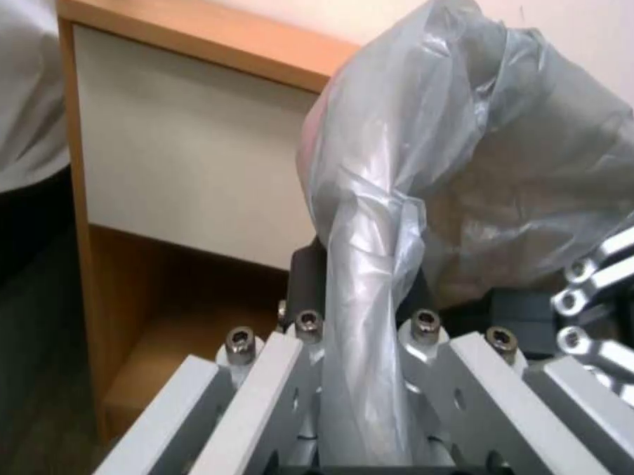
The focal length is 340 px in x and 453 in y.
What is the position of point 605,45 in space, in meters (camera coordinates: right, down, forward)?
(0.501, -0.250, 0.585)

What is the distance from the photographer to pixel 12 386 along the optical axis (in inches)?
17.96

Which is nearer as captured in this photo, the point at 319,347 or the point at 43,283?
the point at 319,347

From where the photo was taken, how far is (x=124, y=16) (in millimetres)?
260

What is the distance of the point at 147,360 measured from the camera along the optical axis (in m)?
0.506

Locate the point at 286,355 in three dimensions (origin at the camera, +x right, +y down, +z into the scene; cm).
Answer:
(-0.8, 2.2, 8.5)

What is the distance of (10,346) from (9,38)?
30.4 cm

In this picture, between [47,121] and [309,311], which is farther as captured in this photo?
[47,121]

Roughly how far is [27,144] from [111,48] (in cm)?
13.7

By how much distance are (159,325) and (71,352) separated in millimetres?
144

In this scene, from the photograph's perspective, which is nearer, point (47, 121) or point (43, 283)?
point (47, 121)

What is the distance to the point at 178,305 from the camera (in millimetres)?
593

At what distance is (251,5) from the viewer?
0.565 m

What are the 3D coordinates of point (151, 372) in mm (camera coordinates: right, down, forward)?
(-242, 147, 495)

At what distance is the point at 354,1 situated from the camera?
563mm

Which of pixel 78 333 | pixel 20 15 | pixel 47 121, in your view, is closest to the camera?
pixel 20 15

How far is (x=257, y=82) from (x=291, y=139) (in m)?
0.047

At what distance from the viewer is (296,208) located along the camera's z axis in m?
0.336

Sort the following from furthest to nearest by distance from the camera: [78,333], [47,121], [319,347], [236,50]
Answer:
1. [78,333]
2. [47,121]
3. [236,50]
4. [319,347]

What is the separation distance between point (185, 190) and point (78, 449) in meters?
0.350

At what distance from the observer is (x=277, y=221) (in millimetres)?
340

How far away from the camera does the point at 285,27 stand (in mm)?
534

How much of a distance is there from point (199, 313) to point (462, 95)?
55.9 cm
